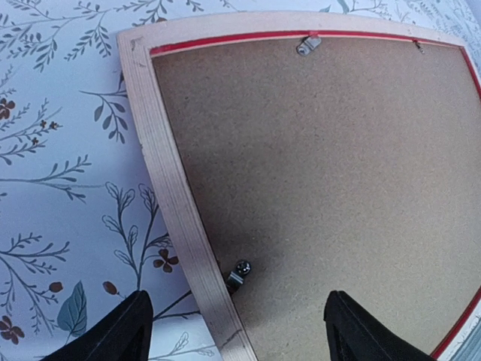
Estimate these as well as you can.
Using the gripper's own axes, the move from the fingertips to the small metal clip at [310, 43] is 0.046 m right, 0.102 m up and 0.108 m forward.
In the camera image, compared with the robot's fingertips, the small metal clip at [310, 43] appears higher.
